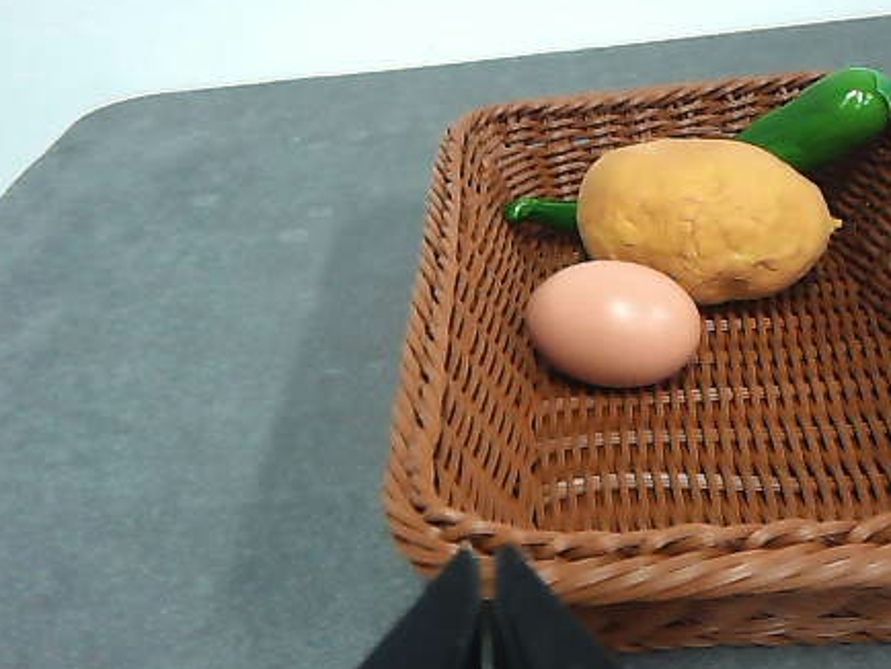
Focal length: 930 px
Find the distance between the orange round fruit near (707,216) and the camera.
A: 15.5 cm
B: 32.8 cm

B: 32.8 cm

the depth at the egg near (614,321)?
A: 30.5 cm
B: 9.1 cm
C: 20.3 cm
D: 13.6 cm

A: 30.5 cm

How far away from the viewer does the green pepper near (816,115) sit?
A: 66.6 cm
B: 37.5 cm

B: 37.5 cm

